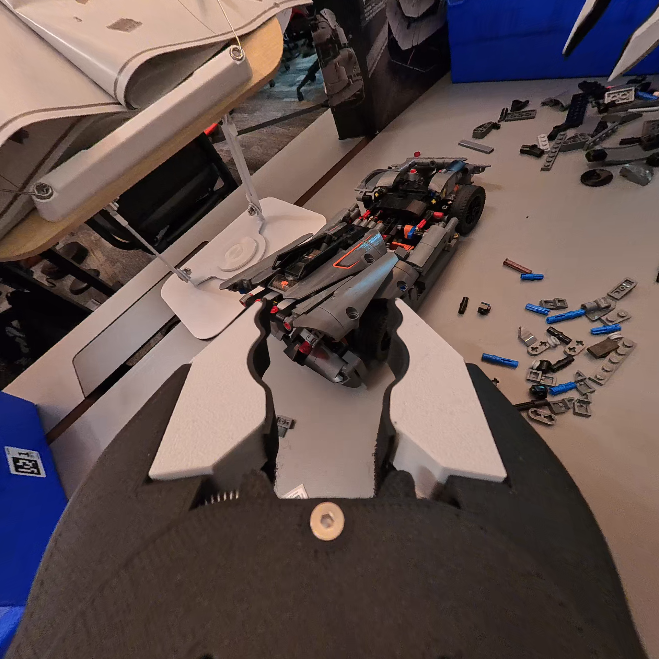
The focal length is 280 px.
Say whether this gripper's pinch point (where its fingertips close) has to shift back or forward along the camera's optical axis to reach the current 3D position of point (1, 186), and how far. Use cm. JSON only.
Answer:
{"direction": "forward", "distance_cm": 3.7}

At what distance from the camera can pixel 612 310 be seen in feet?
0.68

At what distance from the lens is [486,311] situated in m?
0.23

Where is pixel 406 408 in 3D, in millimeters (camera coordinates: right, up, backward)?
(21, -21, -75)

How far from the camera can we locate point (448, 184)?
0.26 metres

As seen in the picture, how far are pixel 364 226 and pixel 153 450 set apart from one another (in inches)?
9.00

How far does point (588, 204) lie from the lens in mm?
259

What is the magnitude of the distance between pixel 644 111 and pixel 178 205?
1.25 metres

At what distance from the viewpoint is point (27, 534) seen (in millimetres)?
212

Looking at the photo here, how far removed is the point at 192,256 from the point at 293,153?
0.26 meters

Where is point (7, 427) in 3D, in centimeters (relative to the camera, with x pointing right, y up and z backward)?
(-34.0, -10.4, -29.2)

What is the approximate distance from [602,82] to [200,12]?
18.02 inches

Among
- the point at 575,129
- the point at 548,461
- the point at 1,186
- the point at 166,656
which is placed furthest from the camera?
the point at 575,129

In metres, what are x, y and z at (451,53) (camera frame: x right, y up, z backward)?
(0.185, 0.419, -0.420)

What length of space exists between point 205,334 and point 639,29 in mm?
448

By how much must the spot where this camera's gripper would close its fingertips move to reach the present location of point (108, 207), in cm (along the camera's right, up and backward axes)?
(-19.3, 9.1, -9.0)

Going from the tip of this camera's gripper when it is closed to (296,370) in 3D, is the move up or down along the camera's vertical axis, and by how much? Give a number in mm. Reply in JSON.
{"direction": "down", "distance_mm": 55}

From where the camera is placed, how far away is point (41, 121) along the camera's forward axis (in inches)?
7.39

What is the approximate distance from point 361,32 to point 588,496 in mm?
519

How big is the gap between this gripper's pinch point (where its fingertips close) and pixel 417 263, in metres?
0.11

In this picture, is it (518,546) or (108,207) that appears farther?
(108,207)

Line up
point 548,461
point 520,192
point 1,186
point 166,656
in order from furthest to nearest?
point 520,192 → point 1,186 → point 548,461 → point 166,656

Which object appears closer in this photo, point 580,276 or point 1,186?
point 1,186

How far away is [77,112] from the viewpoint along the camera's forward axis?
189mm

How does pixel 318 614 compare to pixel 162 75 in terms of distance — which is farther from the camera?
pixel 162 75

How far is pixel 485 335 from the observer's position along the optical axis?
8.90 inches

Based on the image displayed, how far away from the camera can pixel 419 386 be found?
0.269 ft
